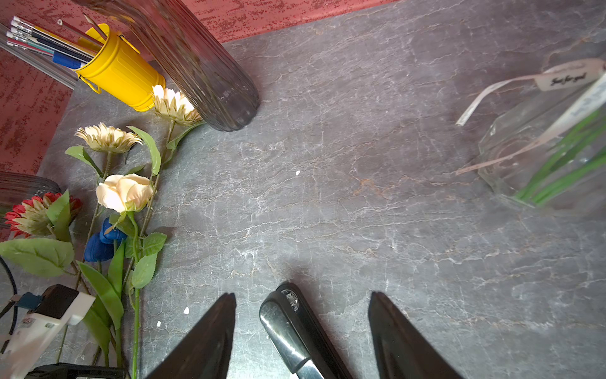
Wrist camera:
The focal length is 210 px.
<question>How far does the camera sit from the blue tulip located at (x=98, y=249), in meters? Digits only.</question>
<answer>0.351</answer>
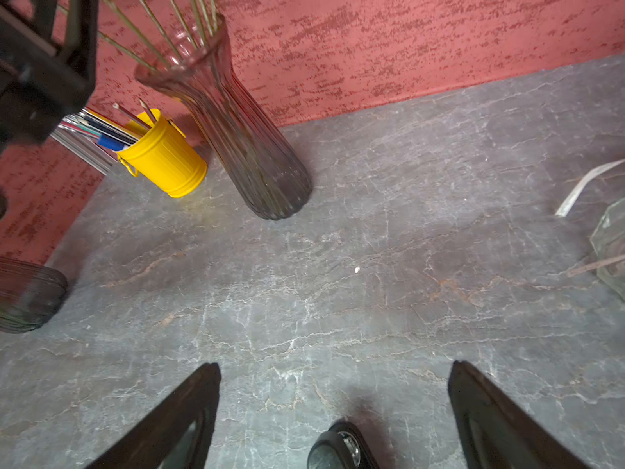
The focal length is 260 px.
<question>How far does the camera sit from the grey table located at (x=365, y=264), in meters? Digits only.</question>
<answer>0.310</answer>
